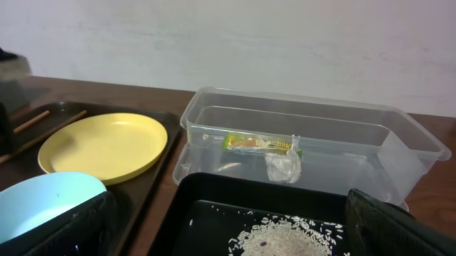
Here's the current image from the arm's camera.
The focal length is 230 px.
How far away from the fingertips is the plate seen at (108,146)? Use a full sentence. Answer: The plate seen at (108,146) is located 34.3 cm from the end effector's fingertips.
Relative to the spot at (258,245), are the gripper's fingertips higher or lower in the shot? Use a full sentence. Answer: In the shot, the gripper's fingertips appear higher than the spot at (258,245).
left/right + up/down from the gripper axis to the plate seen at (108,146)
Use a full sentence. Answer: The alignment correction needed for the plate seen at (108,146) in the tool frame is 19.5 cm left and 11.6 cm down.
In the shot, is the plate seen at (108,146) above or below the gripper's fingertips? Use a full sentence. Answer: The plate seen at (108,146) appears above the gripper's fingertips in the shot.
